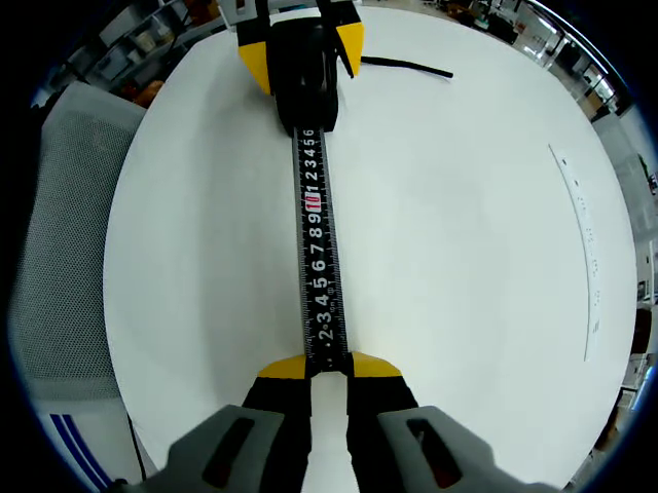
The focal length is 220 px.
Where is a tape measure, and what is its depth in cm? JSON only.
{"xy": [323, 313], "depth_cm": 11.6}
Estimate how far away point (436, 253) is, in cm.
13.3
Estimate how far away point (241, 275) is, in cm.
13.7
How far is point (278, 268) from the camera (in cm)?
13.7
